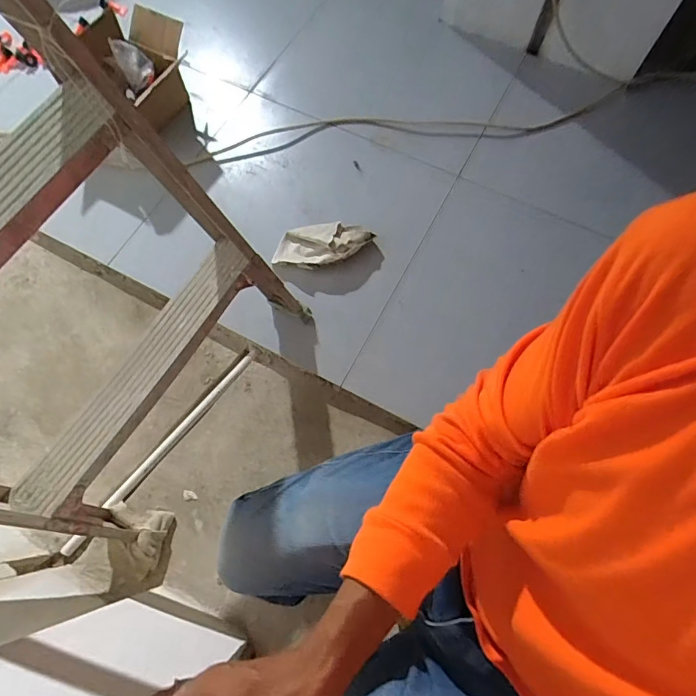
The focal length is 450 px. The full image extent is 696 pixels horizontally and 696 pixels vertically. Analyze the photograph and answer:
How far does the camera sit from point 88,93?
0.440 metres

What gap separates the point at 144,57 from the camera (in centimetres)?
106.8

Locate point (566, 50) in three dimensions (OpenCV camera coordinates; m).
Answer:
(0.568, -0.772, 1.172)

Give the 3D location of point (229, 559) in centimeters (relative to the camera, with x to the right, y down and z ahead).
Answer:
(-14.6, 26.2, 55.8)

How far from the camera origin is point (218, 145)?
3.772ft

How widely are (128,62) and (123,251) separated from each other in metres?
0.446

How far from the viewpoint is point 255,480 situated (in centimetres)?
86.1

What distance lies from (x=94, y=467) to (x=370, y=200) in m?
0.777

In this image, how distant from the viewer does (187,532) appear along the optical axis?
0.825m

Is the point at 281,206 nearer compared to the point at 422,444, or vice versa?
the point at 422,444

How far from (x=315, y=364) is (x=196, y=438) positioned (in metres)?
0.276

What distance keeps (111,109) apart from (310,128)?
0.733m

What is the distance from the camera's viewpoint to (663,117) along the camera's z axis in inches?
46.89

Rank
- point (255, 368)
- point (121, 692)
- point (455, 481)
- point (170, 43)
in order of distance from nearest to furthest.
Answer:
1. point (455, 481)
2. point (121, 692)
3. point (255, 368)
4. point (170, 43)

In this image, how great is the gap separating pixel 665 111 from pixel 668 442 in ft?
4.468

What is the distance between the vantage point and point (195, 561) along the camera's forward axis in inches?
31.87

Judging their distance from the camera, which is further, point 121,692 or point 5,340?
point 5,340

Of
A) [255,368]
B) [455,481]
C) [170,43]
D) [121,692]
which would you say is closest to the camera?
[455,481]

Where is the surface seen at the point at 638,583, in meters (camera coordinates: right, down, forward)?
(0.152, 0.123, 0.236)

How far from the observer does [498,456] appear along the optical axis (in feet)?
1.304

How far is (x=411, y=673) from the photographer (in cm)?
51.8

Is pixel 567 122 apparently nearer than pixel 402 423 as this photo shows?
No

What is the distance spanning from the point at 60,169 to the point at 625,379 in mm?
517
